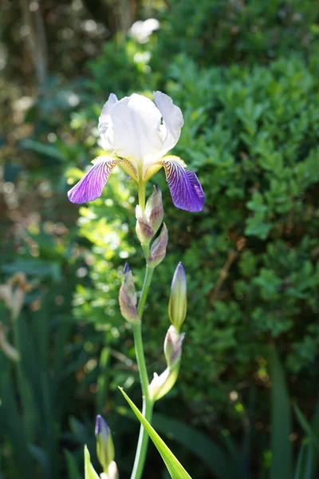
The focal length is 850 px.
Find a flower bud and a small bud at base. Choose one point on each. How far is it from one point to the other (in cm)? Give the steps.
Flower bud: pixel (172, 366), depth ≈ 67.1 cm
Small bud at base: pixel (104, 444), depth ≈ 68.1 cm
Offset in the image plane ≈ 8.5 cm
Depth offset = 68.1 - 67.1 = 1.0 cm
Straight-line distance = sqrt(offset in the image plane^2 + depth offset^2) = sqrt(8.5^2 + 1.0^2) = 8.6 cm
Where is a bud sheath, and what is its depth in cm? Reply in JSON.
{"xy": [178, 298], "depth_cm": 67.4}
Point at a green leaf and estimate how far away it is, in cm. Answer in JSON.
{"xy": [159, 445], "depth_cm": 62.0}
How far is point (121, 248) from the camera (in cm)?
89.4
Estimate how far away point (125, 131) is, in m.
0.618
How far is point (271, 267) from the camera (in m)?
0.888
